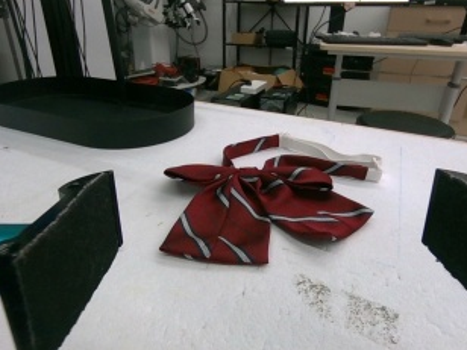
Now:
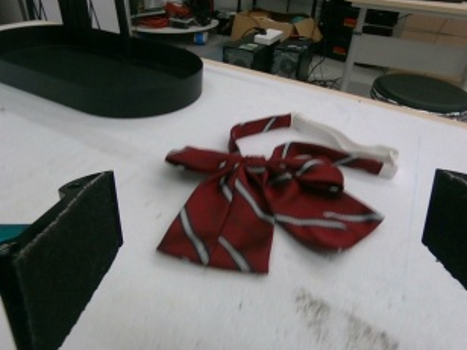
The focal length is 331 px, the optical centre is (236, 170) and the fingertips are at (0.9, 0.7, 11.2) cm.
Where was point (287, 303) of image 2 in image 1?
[288, 288]
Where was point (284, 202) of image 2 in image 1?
[278, 203]
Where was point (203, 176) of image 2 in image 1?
[200, 187]
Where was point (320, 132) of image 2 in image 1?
[307, 148]
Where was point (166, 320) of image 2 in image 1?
[172, 309]
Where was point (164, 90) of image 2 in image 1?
[159, 119]
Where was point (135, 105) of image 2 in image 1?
[133, 135]
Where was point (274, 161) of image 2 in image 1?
[266, 170]
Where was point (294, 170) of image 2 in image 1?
[286, 177]
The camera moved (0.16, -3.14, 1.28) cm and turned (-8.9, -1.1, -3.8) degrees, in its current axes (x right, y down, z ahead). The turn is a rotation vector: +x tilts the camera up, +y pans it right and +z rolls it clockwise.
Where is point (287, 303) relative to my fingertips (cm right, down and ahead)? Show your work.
Same point in image 1: (288, 288)
Lens distortion: small
Without the rotation = (288, 288) rotated by (8.9, 1.1, 3.8) degrees = (286, 236)
Shift in y = 236 − 303 = -67 px
Pixels from centre = 236 − 170 = 66 px
Depth = (focal length × move down − pixels from centre × move ahead) / shift = (331 × (-3.14) − 66 × 1.28) / (-67) = (-1039.34 − 84.48) / (-67) = -1123.82 / (-67) = 16.8 cm
Right of the camera = (x − centre x) × depth / focal length = (287 − 236) × 16.8 / 331 = 2.6 cm
Down from the camera = (y − centre y) × depth / focal length = (303 − 170) × 16.8 / 331 = 6.8 cm
Offset = (right, down, depth) − fingertips = (2.6, 6.8, 16.8) − (0.9, 0.7, 11.2) = (1.7, 6.1, 5.6) cm
Is that point where the fingertips would close? no
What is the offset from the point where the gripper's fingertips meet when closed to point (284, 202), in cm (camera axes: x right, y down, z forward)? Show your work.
Same point in image 1: (278, 203)
Lens distortion: small
Without the rotation = (278, 203) rotated by (8.9, 1.1, 3.8) degrees = (284, 154)
Shift in y = 154 − 202 = -48 px
Pixels from centre = 154 − 170 = -16 px
Depth = (focal length × move down − pixels from centre × move ahead) / shift = (331 × (-3.14) − (-16) × 1.28) / (-48) = (-1039.34 − (-20.48)) / (-48) = -1018.86 / (-48) = 21.2 cm
Right of the camera = (x − centre x) × depth / focal length = (284 − 236) × 21.2 / 331 = 3.1 cm
Down from the camera = (y − centre y) × depth / focal length = (202 − 170) × 21.2 / 331 = 2.0 cm
Offset = (right, down, depth) − fingertips = (3.1, 2.0, 21.2) − (0.9, 0.7, 11.2) = (2.2, 1.3, 10.0) cm
Is that point where the fingertips would close? no
